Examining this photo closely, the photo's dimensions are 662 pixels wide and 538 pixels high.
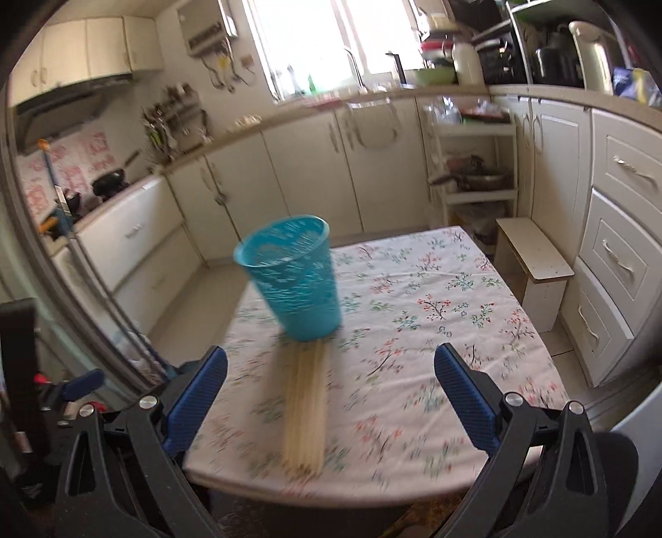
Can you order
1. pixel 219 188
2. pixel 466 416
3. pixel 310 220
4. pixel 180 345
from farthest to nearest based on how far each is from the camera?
pixel 219 188 → pixel 180 345 → pixel 310 220 → pixel 466 416

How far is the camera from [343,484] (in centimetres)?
20.3

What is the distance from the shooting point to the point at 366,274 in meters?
0.490

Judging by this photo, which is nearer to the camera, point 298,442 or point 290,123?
point 298,442

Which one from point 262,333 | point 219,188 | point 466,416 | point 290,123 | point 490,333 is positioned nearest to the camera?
point 466,416

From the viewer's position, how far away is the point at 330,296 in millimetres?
358

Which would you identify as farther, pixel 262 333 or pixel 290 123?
pixel 290 123

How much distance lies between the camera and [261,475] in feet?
0.735

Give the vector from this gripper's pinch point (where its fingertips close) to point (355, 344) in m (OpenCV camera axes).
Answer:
(0.034, 0.060, 0.236)

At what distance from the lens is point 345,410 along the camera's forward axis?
0.283 meters

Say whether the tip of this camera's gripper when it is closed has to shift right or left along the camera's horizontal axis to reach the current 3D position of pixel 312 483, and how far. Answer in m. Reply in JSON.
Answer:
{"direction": "left", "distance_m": 0.021}

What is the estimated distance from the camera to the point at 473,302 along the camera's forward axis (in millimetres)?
358

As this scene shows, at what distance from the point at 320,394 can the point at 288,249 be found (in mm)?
229

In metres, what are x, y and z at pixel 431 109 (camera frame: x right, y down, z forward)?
(0.368, -0.622, 0.727)

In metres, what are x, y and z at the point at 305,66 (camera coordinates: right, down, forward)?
(-0.169, -1.401, 1.231)

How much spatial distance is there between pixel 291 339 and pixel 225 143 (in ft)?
3.828

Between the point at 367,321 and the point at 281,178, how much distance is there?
1.037 meters

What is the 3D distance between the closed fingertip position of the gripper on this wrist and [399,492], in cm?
19.5

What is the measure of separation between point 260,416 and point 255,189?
1.206 m

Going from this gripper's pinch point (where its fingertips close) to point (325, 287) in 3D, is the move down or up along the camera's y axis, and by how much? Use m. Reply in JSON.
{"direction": "up", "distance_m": 0.026}

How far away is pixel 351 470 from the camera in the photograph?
21.5cm

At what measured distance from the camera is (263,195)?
127.6 centimetres

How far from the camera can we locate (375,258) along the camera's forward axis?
52.2 centimetres

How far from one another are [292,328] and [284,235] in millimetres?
147

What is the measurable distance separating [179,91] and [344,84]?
1.206m

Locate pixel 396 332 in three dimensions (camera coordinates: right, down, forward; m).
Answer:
(0.096, 0.079, 0.363)
